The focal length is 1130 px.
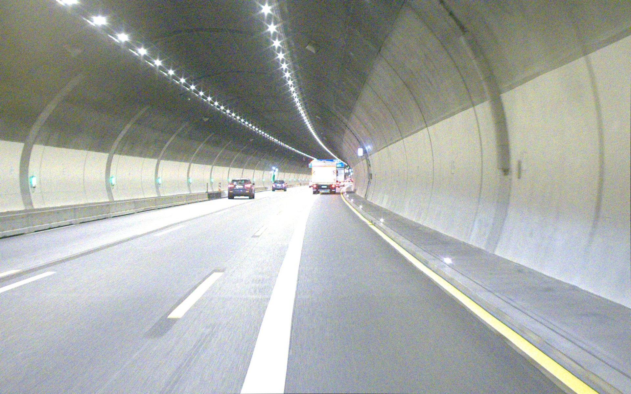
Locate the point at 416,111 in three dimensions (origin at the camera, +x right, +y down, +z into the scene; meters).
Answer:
(3.50, -2.74, 38.20)

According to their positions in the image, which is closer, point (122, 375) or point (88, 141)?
point (122, 375)

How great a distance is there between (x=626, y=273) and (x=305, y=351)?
182 inches

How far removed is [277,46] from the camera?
178 ft

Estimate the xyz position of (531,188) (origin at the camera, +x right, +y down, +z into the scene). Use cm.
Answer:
(380, -7, 1964)

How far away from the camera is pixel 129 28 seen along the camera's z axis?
4589cm

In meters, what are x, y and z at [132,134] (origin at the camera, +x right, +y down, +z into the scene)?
(-11.48, -3.68, 71.49)

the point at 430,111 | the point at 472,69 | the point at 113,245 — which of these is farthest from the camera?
the point at 430,111

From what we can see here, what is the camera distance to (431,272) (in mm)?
18337

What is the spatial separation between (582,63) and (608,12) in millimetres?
1883

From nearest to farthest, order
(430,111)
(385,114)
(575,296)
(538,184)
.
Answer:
(575,296)
(538,184)
(430,111)
(385,114)

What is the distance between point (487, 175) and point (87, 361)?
1656cm

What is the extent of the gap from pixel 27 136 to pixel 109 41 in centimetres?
577

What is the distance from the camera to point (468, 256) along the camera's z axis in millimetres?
20404

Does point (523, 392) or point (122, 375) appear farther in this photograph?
point (122, 375)

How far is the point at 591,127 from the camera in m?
15.2

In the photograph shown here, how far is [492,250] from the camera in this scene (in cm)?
2156

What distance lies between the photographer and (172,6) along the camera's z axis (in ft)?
142

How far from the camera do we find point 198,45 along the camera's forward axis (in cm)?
5591

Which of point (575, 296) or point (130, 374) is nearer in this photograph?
point (130, 374)

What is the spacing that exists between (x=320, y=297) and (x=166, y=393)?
6.50m

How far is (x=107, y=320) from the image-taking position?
12.2m

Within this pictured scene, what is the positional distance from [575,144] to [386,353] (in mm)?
7365
